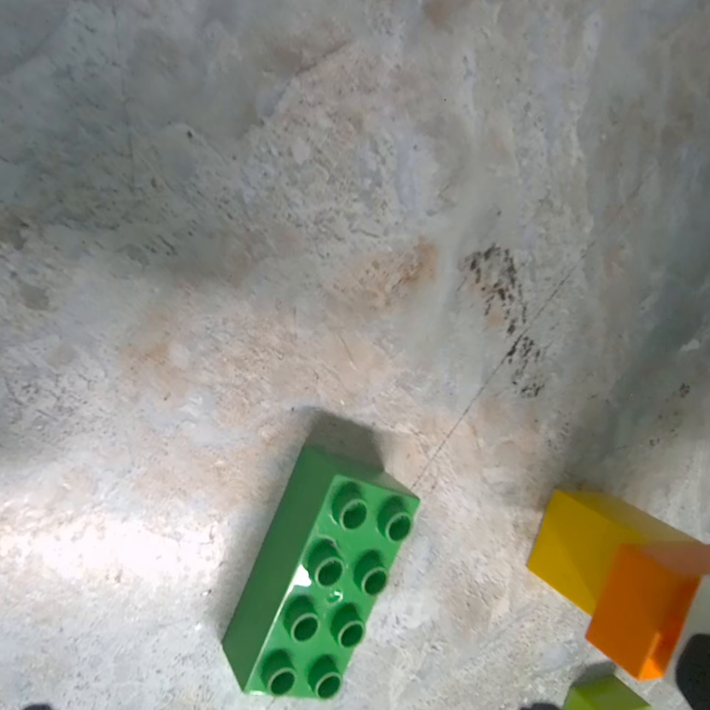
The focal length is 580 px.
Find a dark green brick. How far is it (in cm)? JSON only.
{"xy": [346, 511], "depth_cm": 15.8}
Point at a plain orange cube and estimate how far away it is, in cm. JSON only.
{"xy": [642, 607], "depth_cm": 17.8}
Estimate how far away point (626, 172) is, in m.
0.185
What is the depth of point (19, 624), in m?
0.146
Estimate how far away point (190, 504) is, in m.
0.156
